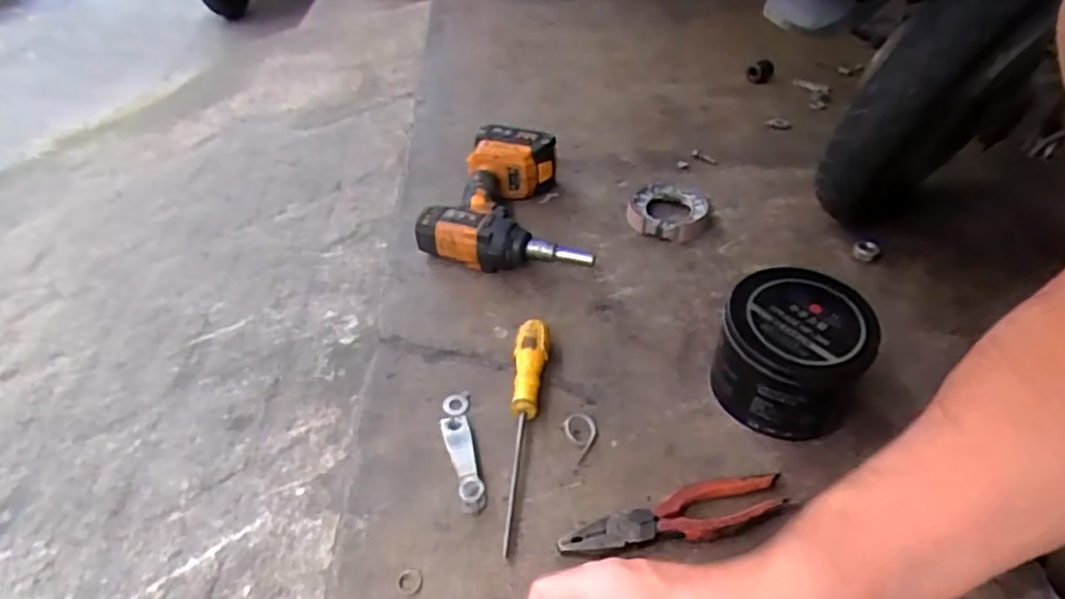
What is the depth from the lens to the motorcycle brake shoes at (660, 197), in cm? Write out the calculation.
Edges: (627, 204), (710, 221)
True size across the view ≈ 11.1 cm
Size in pixels = sqrt((710 - 627)^2 + (221 - 204)^2) = 85 px
Focal length ≈ 670 px
Distance from the camera = focal length * true size / size in pixels = 670 * 11.1 / 85 = 87.5 cm
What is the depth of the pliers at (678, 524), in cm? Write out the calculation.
Edges: (558, 550), (778, 477)
True size across the view ≈ 18.2 cm
Size in pixels = sqrt((778 - 558)^2 + (550 - 477)^2) = 232 px
Distance from the camera = focal length * true size / size in pixels = 670 * 18.2 / 232 = 52.6 cm
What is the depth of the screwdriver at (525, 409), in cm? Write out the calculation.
Edges: (521, 324), (507, 557)
True size across the view ≈ 20.5 cm
Size in pixels = sqrt((521 - 507)^2 + (557 - 324)^2) = 233 px
Distance from the camera = focal length * true size / size in pixels = 670 * 20.5 / 233 = 58.9 cm
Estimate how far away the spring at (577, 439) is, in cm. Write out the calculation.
Edges: (567, 416), (584, 461)
True size across the view ≈ 4.2 cm
Size in pixels = sqrt((584 - 567)^2 + (461 - 416)^2) = 48 px
Distance from the camera = focal length * true size / size in pixels = 670 * 4.2 / 48 = 58.6 cm
